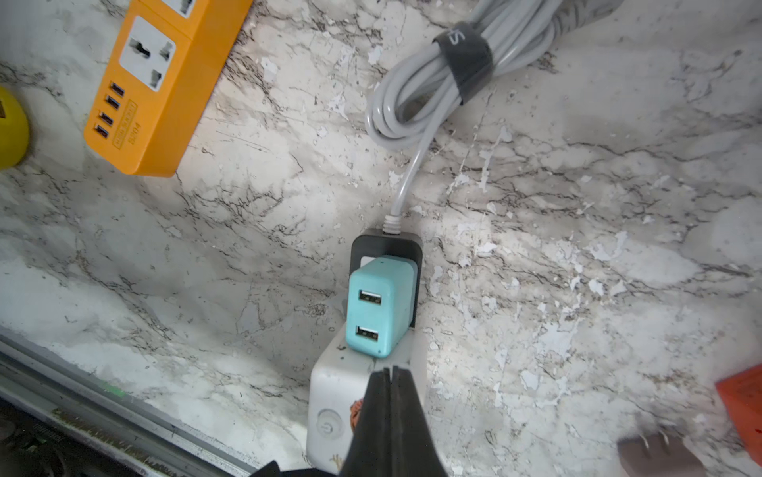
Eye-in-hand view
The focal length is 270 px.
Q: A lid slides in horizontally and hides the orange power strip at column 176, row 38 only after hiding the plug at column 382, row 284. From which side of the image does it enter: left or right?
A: Right
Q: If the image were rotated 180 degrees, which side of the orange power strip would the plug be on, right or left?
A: Left
